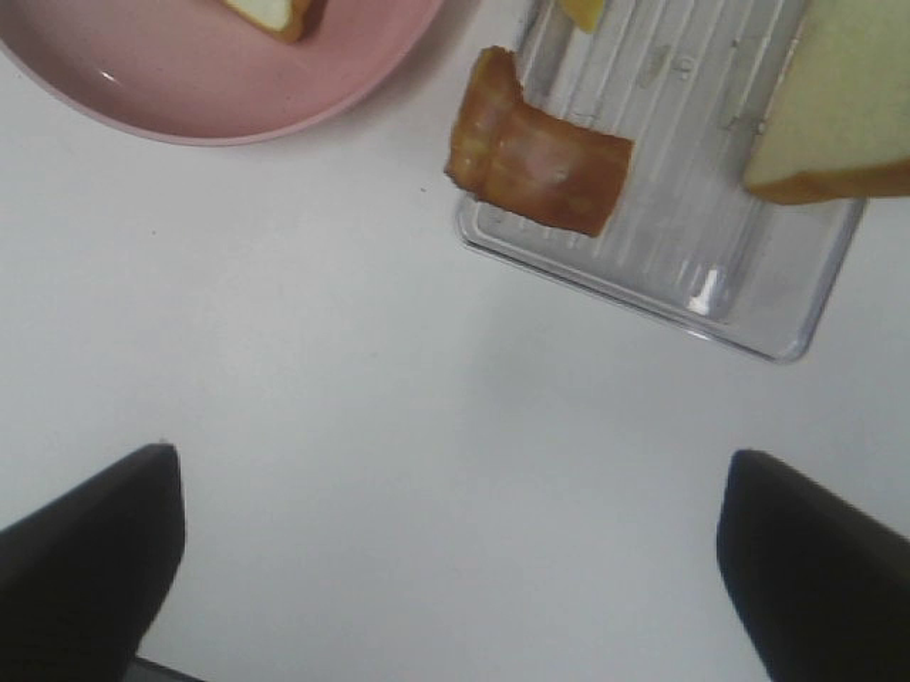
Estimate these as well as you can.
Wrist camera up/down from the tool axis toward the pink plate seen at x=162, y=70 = up
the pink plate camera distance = 29.2 cm
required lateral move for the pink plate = left
